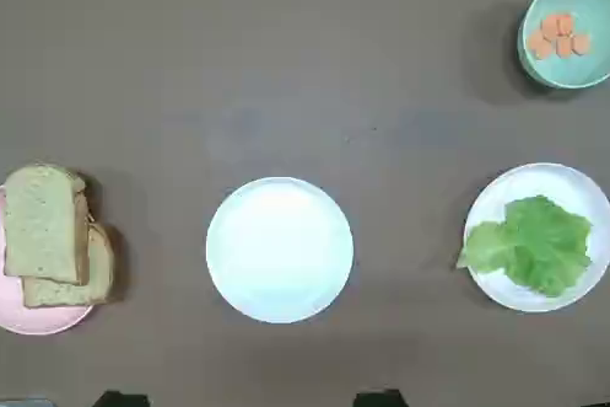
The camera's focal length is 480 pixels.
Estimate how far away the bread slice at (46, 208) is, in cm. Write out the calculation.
Actual span ≈ 13.7 cm
Edge pixels: (46, 165), (46, 277)
Span in pixels = 277 - 165 = 112 px
Depth = focal length · actual span / span in pixels = 480 · 13.7 / 112 = 58.7 cm
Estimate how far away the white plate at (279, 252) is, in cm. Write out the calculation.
Actual span ≈ 18.4 cm
Edge pixels: (206, 250), (352, 250)
Span in pixels = 352 - 206 = 146 px
Depth = focal length · actual span / span in pixels = 480 · 18.4 / 146 = 60.5 cm
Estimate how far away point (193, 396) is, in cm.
64.5
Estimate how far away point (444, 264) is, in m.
0.609
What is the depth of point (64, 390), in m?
0.652
